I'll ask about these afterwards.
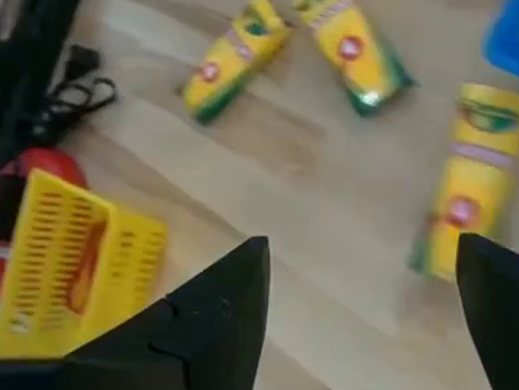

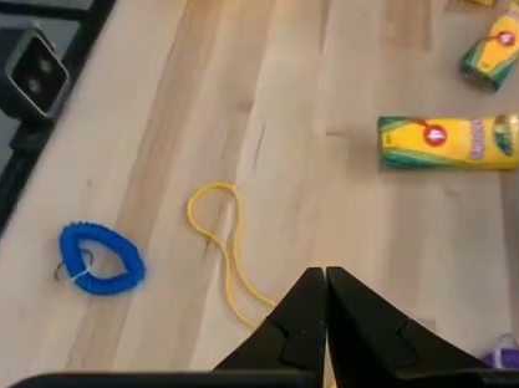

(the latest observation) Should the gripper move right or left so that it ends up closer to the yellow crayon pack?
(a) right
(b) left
(a) right
